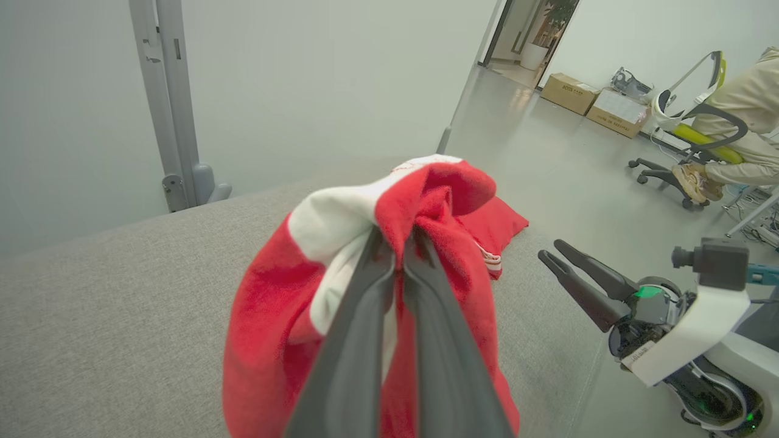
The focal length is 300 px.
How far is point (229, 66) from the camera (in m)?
0.585
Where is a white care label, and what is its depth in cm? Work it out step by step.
Pixel: (647, 345)
Edges: (625, 366), (648, 341)
Apparent size = √((648 − 625)² + (366 − 341)²) = 34 px
Physical size ≈ 2.7 cm
Distance from the camera = focal length × physical size / apparent size = 300 × 2.7 / 34 = 23.8 cm
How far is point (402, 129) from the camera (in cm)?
108.5
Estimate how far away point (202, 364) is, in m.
0.243
